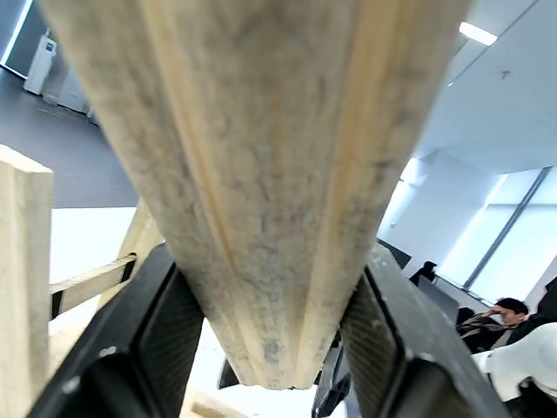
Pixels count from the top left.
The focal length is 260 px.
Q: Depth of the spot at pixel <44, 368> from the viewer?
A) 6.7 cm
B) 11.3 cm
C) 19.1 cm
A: C) 19.1 cm
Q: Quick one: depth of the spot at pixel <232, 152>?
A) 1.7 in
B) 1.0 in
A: A) 1.7 in
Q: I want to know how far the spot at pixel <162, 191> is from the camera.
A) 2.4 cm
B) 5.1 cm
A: B) 5.1 cm
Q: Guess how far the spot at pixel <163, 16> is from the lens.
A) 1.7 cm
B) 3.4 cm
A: B) 3.4 cm
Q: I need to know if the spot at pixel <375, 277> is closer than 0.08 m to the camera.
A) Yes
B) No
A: A) Yes
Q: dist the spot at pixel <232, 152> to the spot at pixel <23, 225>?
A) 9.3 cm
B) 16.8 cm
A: B) 16.8 cm
